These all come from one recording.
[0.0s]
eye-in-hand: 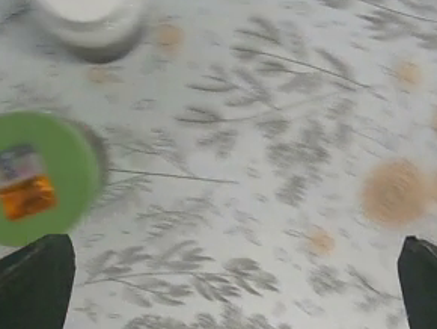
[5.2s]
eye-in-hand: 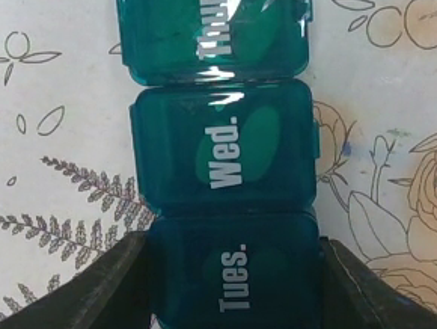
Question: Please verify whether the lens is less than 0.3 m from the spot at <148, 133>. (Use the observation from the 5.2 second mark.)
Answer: Yes.

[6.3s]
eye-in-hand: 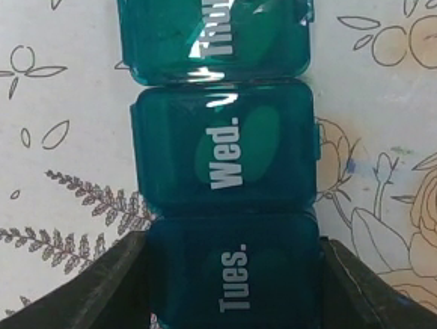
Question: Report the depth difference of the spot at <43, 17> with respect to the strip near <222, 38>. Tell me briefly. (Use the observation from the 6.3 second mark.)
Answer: Roughly 0.027 m farther from the camera.

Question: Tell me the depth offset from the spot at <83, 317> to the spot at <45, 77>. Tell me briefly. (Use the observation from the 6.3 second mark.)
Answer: 0.061 m behind.

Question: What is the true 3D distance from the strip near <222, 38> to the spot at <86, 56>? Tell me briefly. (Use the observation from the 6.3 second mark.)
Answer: 0.044 m or so.

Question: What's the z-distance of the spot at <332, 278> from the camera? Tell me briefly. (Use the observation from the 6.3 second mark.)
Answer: 0.122 m, roughly.

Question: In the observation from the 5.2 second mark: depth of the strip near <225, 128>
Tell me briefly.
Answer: Estimated at 0.126 m.

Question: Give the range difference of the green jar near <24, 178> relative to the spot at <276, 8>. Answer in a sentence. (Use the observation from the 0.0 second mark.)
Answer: My estimate is -0.111 m.

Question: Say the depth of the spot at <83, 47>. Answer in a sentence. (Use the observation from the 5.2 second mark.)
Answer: Its depth is about 0.151 m.

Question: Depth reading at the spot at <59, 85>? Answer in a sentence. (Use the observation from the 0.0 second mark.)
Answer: The spot at <59, 85> sits about 0.312 m away.

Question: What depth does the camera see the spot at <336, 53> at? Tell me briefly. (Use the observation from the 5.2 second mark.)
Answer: Estimated at 0.144 m.

